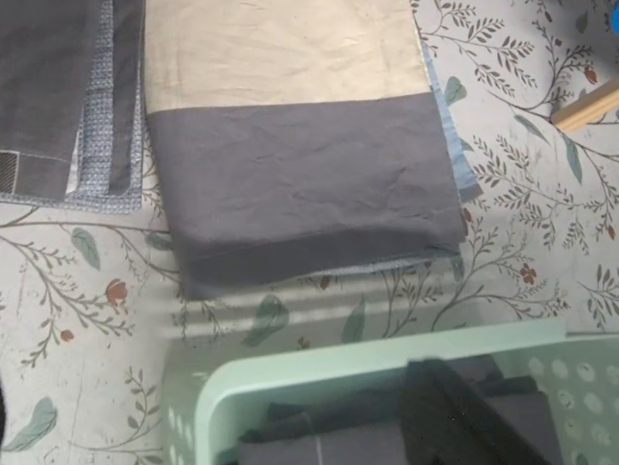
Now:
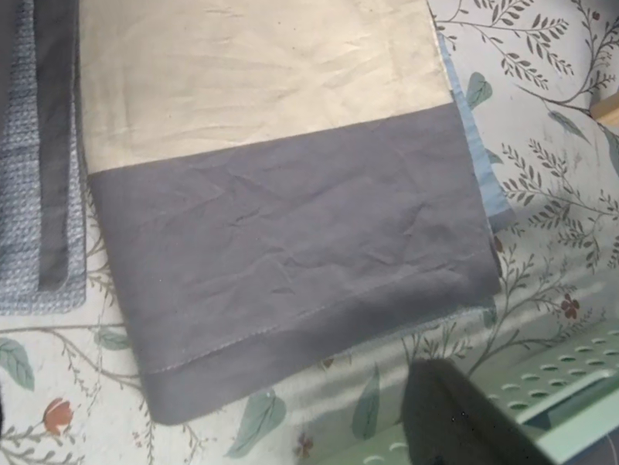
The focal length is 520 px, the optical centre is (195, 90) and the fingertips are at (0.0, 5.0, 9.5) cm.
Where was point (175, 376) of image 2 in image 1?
[206, 265]
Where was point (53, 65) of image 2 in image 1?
[126, 31]
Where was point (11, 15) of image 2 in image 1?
out of view
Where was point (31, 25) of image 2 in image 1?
[111, 1]
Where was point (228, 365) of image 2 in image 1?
[247, 263]
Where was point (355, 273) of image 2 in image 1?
[348, 211]
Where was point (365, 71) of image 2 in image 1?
[361, 61]
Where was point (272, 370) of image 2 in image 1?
[281, 271]
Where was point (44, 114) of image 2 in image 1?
[118, 66]
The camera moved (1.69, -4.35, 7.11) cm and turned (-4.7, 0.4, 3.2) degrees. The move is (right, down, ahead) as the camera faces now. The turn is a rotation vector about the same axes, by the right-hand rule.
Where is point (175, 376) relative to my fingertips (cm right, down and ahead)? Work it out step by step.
Same point in image 1: (206, 265)
Lens distortion: small
Without the rotation = (206, 265) rotated by (4.7, -0.4, -3.2) degrees = (210, 218)
Disparity in y = 218 - 376 = -158 px
Pixels from centre = 218 - 90 = 128 px
Depth = (focal length · move down - pixels from centre · move ahead) / disparity = (520 · (-4.35) - 128 · 7.11) / (-158) = (-2262 - 910.08) / (-158) = -3172.08 / (-158) = 20.1 cm
Right of the camera ≈ -0.8 cm
Down from the camera ≈ 10.3 cm
Offset = (right, down, depth) - fingertips = (-0.8, 10.3, 20.1) - (0.0, 5.0, 9.5) = (-0.8, 5.3, 10.6) cm
Between the fingers? no
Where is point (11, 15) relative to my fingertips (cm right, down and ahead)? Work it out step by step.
Same point in image 1: out of view, so can't triangulate
Depth by eye ≈ 21.5 cm
Right of the camera ≈ -7.6 cm
Down from the camera ≈ -2.9 cm
Offset = (right, down, depth) - fingertips = (-7.6, -2.9, 21.5) - (0.0, 5.0, 9.5) = (-7.6, -7.9, 12.0) cm
Between the fingers? no
